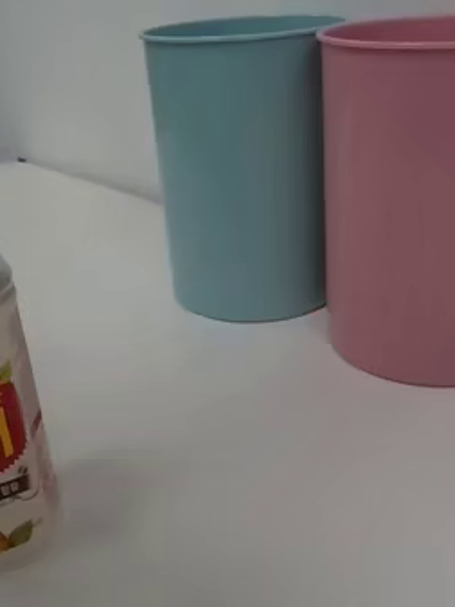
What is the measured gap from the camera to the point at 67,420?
1.550ft

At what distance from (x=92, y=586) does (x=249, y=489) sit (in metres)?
0.104

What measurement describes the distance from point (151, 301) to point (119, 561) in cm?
30.1

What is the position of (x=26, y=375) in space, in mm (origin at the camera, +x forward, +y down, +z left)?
(339, 35, 97)

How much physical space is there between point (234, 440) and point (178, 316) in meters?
0.181

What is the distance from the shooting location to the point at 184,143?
1.754ft

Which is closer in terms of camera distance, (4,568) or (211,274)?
(4,568)

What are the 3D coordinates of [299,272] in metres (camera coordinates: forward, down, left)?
(0.568, -0.024, -0.057)

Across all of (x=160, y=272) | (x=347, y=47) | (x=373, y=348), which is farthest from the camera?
(x=160, y=272)

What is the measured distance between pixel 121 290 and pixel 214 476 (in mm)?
281

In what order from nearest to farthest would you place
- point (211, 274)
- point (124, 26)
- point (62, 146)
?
point (211, 274), point (124, 26), point (62, 146)

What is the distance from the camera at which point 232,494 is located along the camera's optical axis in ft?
1.308

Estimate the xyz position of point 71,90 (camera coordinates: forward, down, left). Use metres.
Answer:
(0.937, -0.281, 0.207)

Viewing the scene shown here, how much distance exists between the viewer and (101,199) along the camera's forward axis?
0.906 metres

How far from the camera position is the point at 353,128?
17.29 inches

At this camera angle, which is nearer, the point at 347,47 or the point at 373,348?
the point at 347,47

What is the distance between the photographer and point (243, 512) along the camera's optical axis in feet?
1.262

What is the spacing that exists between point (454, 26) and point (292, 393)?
288mm

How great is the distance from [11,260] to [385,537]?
1.682 feet

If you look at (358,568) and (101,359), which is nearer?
(358,568)

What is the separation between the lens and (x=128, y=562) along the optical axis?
357mm

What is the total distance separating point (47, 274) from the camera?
0.697 meters

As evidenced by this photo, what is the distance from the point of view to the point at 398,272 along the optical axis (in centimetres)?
45.8
